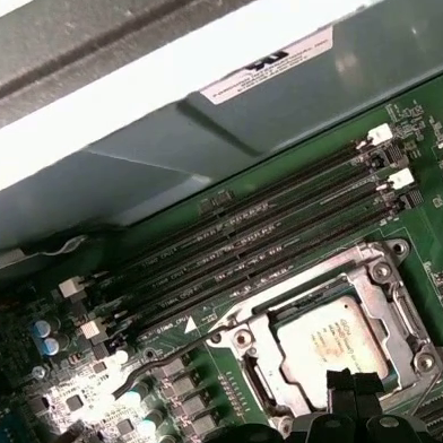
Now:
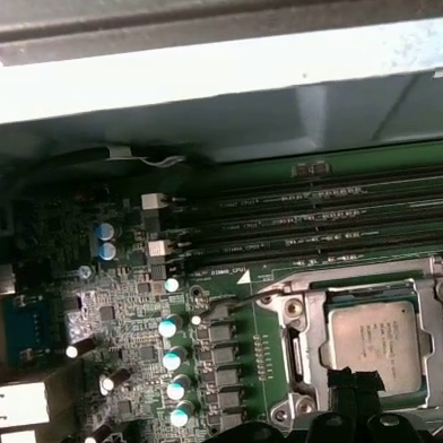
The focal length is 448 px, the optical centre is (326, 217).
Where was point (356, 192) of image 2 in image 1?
[264, 208]
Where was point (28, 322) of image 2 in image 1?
[2, 438]
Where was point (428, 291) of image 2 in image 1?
[363, 278]
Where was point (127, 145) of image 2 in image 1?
[15, 247]
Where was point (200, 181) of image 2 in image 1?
[116, 249]
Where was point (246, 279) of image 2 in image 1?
[192, 326]
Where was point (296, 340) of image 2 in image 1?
[257, 368]
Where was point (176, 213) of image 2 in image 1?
[104, 287]
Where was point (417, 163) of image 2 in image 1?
[312, 160]
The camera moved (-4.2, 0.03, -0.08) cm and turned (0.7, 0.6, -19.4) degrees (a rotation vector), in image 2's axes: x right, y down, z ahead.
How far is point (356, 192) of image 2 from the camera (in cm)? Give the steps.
Same point in image 1: (264, 208)
Lens distortion: small
Corrected for the turn = (264, 208) rotated by (-0.7, -0.6, 19.4) degrees = (265, 192)
Parallax in x = 265 − 356 = -91 px
Pixels from centre = 265 − 326 = -61 px
Depth = (focal length × move right − pixels from centre × move ahead) ÷ parallax = (448 × (-4.2) − (-61) × (-0.08)) ÷ (-91) = (-1881.6 − 4.88) ÷ (-91) = -1886.48 ÷ (-91) = 20.7 cm
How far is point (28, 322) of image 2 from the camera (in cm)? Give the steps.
Same point in image 1: (2, 438)
Lens distortion: too large to triangulate
Estimated depth ≈ 20.2 cm
